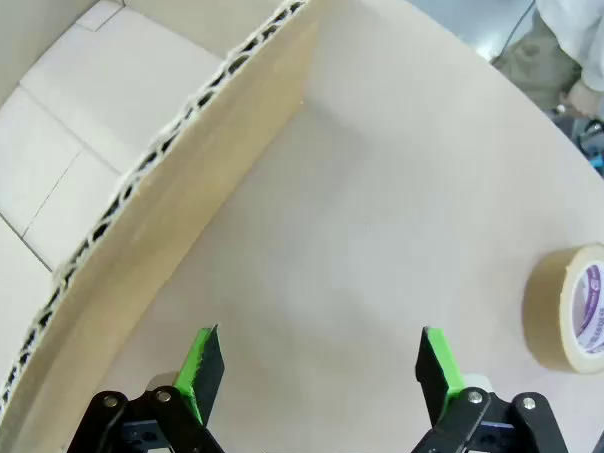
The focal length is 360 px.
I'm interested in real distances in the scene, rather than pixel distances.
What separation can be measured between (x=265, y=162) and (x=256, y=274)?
8.3 centimetres

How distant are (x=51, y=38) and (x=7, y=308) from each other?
25.4 centimetres

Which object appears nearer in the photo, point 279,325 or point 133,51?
point 279,325

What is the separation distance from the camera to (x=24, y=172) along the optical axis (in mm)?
241

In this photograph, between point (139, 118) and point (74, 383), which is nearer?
point (74, 383)

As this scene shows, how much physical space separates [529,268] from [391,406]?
0.556 feet

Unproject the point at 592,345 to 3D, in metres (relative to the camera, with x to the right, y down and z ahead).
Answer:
(0.259, 0.105, 0.236)

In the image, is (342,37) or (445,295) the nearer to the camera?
(445,295)

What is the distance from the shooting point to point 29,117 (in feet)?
0.820

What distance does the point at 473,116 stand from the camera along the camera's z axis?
296mm

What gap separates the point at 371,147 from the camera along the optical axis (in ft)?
0.912

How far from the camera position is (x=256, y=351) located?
24.1 cm

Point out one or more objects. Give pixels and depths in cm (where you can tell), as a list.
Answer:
- person [579, 34]: 49.2 cm
- cardboard box [99, 113]: 25.8 cm
- tape roll [573, 309]

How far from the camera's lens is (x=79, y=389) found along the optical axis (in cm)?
18.0

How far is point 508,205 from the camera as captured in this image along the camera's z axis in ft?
0.932

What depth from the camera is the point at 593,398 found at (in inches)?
10.29

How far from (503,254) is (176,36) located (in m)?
0.341

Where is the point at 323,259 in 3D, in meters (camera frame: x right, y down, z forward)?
(0.015, 0.024, 0.258)
